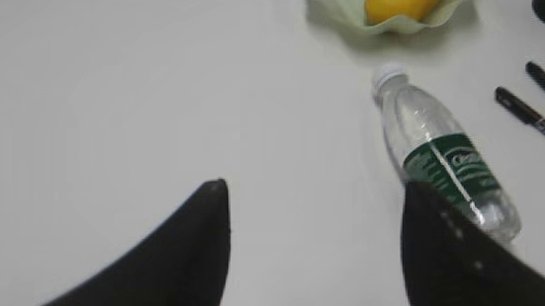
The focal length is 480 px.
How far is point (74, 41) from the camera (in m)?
0.52
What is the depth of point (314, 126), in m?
0.45
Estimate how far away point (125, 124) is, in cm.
44.7
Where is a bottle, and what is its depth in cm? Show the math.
Pixel: (427, 142)
Endpoints: (407, 180), (467, 138)
Size in the image = √((467 - 407)² + (180 - 138)²) = 73 px
Actual size ≈ 5.8 cm
Depth = focal length · actual size / size in the image = 480 · 5.8 / 73 = 38.1 cm
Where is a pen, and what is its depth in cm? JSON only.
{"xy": [519, 110], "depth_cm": 45.9}
